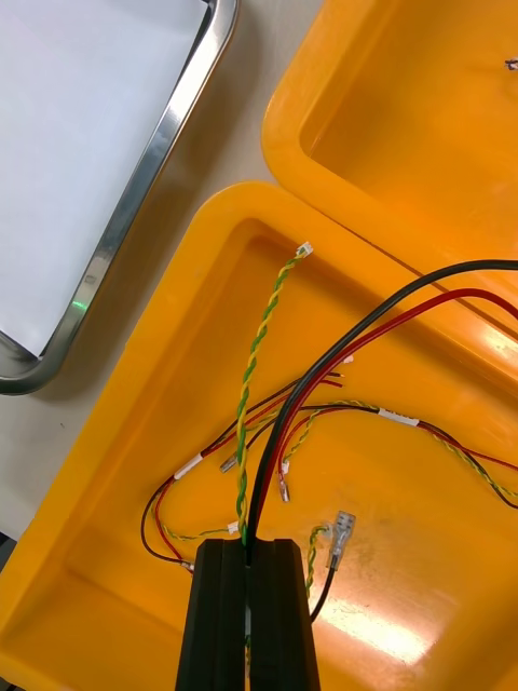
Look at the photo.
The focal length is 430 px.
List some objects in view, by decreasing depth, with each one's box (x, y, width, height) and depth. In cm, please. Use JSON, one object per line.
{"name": "yellow plastic tray", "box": [0, 184, 518, 507], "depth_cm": 28.1}
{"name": "metal tray", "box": [0, 0, 241, 394], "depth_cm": 24.3}
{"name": "white paper sheet", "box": [0, 0, 206, 354], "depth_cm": 22.7}
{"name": "yellow plastic tray", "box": [263, 0, 255, 272], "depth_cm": 22.1}

